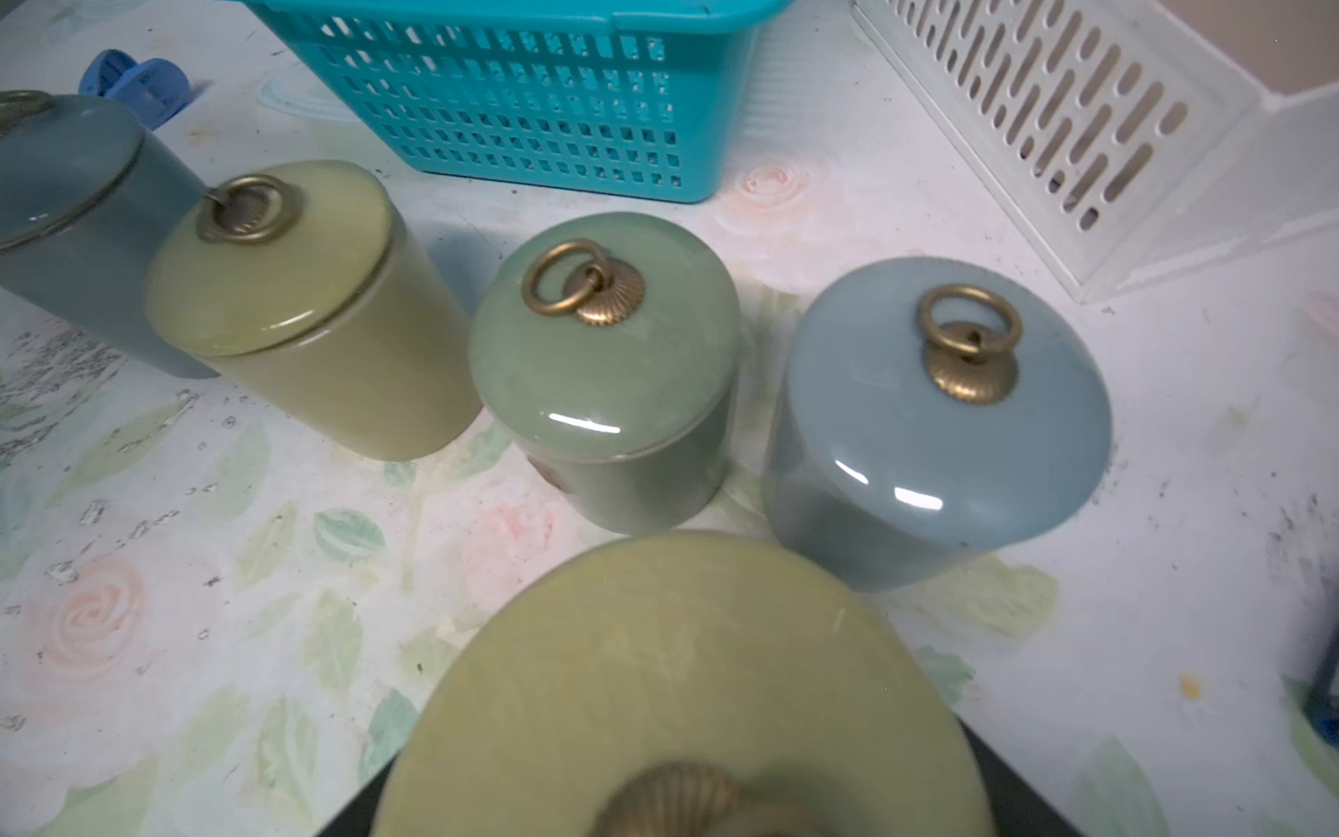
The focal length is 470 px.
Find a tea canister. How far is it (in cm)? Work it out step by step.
Location: (941, 431)
Opposite edges: (865, 267), (974, 553)
Span in pixels = √((974 − 865)² + (553 − 267)²) = 306 px
Real span ≈ 7.7 cm
Depth = focal length × real span ÷ span in pixels = 470 × 7.7 ÷ 306 = 11.8 cm
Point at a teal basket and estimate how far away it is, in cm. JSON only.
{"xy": [583, 94], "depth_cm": 21.5}
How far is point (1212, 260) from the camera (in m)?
0.23
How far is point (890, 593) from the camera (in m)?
0.18
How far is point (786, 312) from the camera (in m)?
0.24
